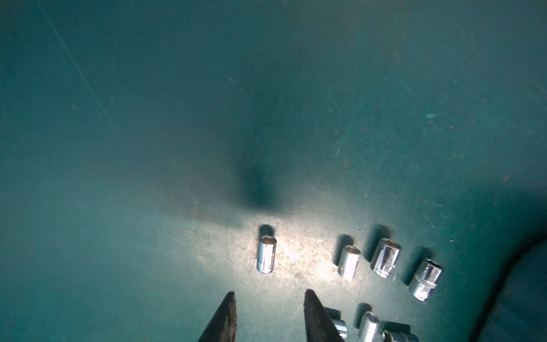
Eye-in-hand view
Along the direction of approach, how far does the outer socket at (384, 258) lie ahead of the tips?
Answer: Approx. 1.0 inches.
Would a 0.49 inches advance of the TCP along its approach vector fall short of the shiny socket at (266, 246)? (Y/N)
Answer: Y.
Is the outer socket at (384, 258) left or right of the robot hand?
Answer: Right.
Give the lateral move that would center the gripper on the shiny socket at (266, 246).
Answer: Left: 0.1 inches.
